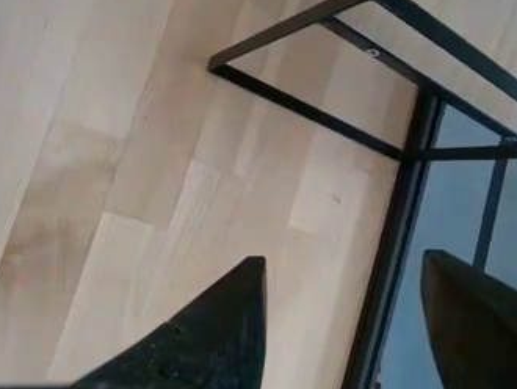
from the fingertips, is the thin black metal rack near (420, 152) under 7.7 inches away no
